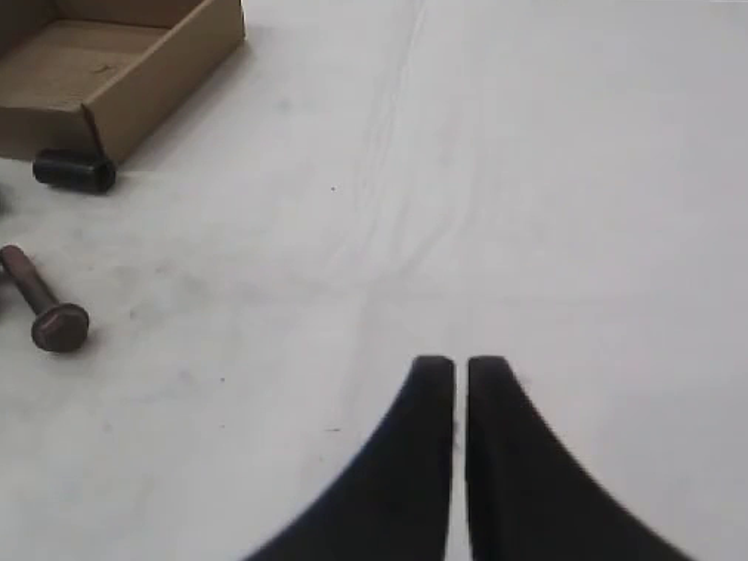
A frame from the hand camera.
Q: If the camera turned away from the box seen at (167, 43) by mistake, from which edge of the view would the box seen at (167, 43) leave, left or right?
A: left
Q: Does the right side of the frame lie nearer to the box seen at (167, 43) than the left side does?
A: no
